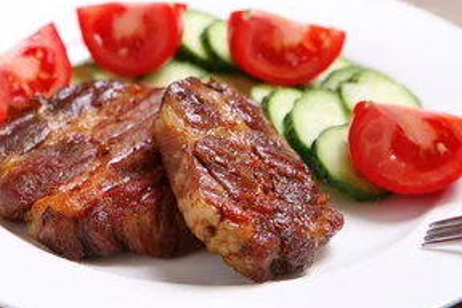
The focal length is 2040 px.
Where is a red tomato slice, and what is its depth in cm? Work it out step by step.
Position in the image: (281, 47)
Opposite edges: (228, 39), (336, 56)
Size in pixels = sqrt((336 - 228)^2 + (56 - 39)^2) = 109 px
Actual size ≈ 4.8 cm
Depth = focal length * actual size / size in pixels = 2040 * 4.8 / 109 = 89.8 cm
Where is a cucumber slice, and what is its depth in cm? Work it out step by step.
Position in the image: (376, 90)
Opposite edges: (340, 87), (416, 95)
Size in pixels = sqrt((416 - 340)^2 + (95 - 87)^2) = 76 px
Actual size ≈ 3.2 cm
Depth = focal length * actual size / size in pixels = 2040 * 3.2 / 76 = 85.9 cm
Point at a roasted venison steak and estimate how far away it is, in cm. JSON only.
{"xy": [85, 174], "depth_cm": 79.2}
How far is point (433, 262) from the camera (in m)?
0.764
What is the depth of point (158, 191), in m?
0.781
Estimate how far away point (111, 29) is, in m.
0.904
